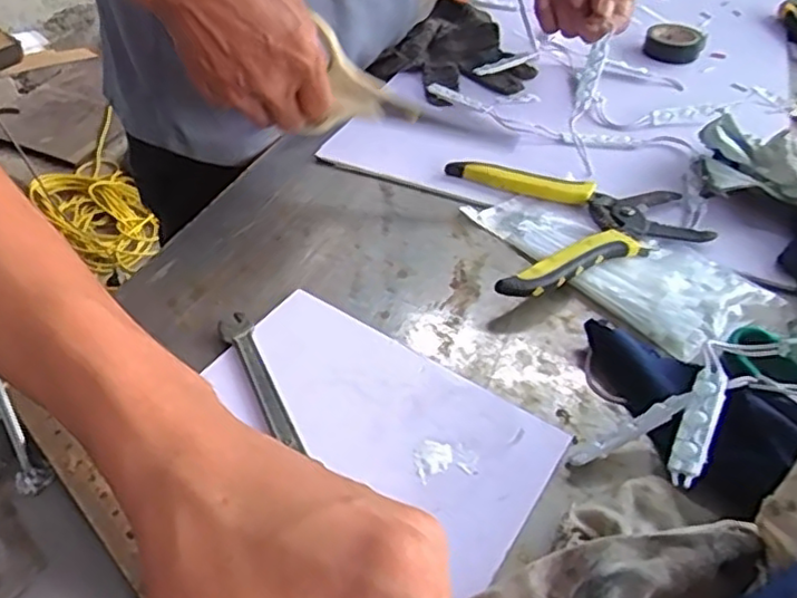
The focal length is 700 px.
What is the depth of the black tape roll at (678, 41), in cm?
67.0
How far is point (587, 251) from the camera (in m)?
0.446
